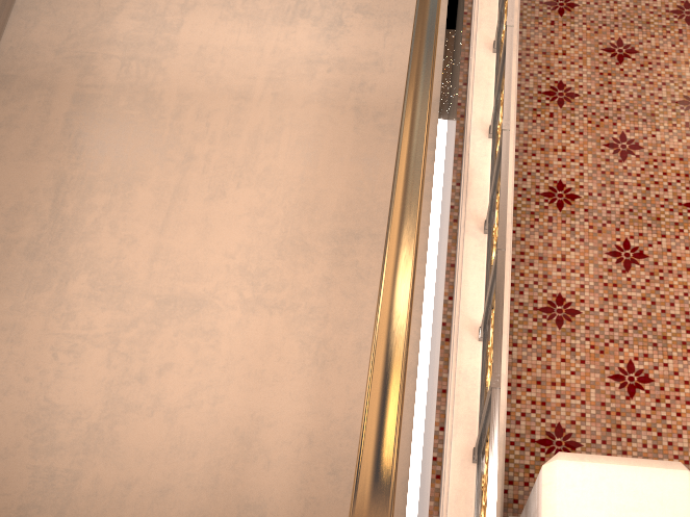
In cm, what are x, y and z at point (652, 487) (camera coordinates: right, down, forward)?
(76, 56, 218)

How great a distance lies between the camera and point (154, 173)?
7716 millimetres

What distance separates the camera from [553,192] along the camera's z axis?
12.2 ft

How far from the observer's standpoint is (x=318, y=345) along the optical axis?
6.76 m

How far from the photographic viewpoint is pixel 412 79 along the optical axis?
12.5 ft

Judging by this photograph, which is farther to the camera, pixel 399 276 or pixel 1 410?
pixel 1 410

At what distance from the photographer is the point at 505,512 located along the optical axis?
2.98 m

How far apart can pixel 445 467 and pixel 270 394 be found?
379 centimetres

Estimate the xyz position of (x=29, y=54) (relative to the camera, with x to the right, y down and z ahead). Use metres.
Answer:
(-2.75, -1.75, 8.50)

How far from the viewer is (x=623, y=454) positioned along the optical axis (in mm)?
3082

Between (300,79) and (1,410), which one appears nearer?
(1,410)

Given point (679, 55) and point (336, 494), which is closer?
point (679, 55)

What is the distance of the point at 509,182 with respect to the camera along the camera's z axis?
344 cm

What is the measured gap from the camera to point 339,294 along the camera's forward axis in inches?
276

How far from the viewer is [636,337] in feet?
11.0

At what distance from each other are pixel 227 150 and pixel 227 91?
25.8 inches

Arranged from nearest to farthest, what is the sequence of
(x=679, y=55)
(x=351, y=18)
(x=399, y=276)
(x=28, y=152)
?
(x=399, y=276), (x=679, y=55), (x=28, y=152), (x=351, y=18)

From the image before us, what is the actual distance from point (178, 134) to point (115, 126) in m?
0.54

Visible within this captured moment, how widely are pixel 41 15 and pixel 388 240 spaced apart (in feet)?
22.1

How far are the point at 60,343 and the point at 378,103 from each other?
3.31 metres

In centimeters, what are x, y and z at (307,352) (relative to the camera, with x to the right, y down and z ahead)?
(-28, 69, 673)

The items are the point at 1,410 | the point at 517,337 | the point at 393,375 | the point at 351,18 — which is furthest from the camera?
the point at 351,18

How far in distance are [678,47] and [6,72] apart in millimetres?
6135
